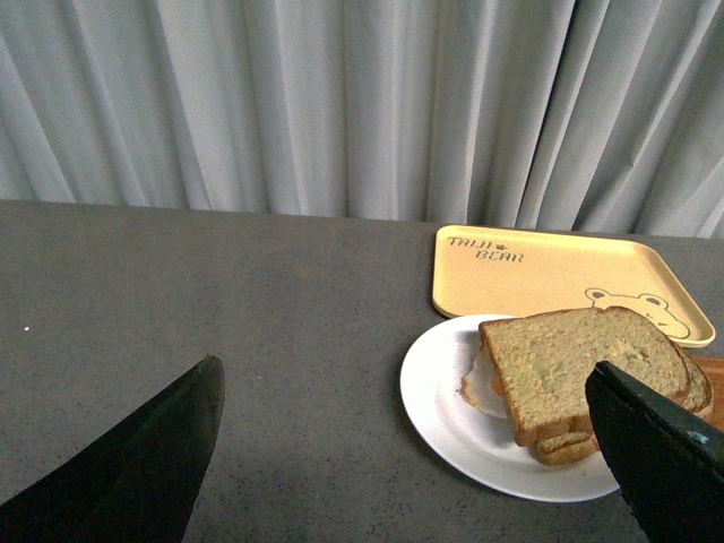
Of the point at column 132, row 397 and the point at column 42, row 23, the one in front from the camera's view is the point at column 132, row 397.
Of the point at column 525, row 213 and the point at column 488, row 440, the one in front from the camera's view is the point at column 488, row 440.
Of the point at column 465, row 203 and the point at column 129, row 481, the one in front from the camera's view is the point at column 129, row 481.
